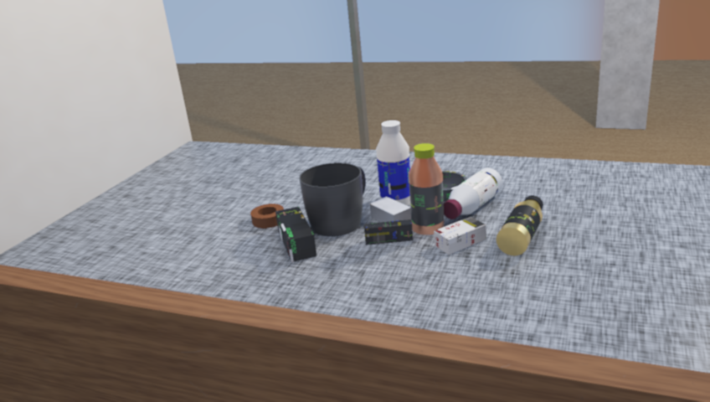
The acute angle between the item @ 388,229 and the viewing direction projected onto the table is 89°.
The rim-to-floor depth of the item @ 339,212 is 3.4 in.
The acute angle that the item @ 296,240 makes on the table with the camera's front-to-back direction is 14°.
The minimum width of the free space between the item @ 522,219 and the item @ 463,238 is 1.0 in.
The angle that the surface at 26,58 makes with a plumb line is 0°.
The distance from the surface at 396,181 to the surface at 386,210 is 2.6 in.
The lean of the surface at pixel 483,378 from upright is 0°.
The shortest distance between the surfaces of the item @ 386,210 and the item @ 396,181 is 0.4 in.
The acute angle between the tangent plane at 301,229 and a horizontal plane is 0°.
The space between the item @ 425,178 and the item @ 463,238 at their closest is 1.2 in.
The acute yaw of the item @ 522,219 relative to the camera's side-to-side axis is 62°.
